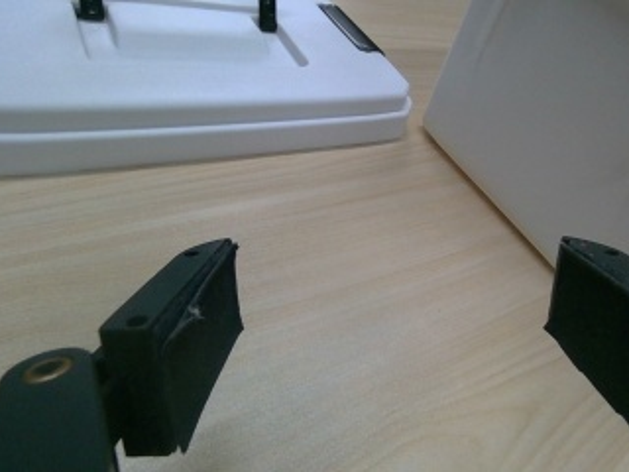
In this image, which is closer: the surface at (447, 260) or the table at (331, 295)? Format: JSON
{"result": "table at (331, 295)"}
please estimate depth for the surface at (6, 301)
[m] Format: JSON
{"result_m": 0.163}
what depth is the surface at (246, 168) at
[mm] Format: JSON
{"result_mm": 237}
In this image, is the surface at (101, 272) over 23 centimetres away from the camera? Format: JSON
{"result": false}
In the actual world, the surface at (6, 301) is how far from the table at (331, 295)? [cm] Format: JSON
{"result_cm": 12.2}
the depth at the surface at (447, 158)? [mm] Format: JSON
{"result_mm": 288}
